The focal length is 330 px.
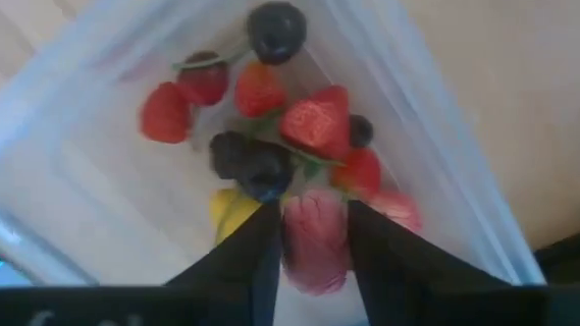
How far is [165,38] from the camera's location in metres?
0.15

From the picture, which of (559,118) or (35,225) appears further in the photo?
(35,225)

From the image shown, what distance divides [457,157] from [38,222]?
24.3cm

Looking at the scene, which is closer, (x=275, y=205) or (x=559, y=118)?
(x=275, y=205)

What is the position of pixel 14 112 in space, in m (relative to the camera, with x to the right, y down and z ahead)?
(-0.140, -0.026, 0.166)

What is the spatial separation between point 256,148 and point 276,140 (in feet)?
0.04

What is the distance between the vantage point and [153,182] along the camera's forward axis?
182 millimetres

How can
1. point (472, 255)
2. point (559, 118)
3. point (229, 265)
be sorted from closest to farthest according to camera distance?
point (229, 265) < point (559, 118) < point (472, 255)

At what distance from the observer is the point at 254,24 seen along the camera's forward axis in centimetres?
12.7

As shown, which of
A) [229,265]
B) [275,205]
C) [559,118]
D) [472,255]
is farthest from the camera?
[472,255]

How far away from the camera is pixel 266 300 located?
2.88 inches

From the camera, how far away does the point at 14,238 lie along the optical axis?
0.20 meters

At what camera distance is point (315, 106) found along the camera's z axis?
134mm

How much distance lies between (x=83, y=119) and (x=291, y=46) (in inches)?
4.54

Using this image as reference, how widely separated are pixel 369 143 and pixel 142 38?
0.12 metres

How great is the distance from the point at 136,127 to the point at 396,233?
0.14 m

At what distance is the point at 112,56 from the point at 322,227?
0.422 feet

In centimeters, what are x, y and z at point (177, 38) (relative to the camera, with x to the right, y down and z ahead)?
(-5.1, -5.7, 14.8)

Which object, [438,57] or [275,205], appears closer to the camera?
[275,205]

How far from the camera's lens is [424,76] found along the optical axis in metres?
0.15

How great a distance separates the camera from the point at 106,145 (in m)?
0.17

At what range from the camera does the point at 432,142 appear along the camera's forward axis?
0.17m

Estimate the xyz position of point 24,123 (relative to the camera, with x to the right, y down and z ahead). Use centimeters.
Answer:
(-13.6, -2.0, 16.8)
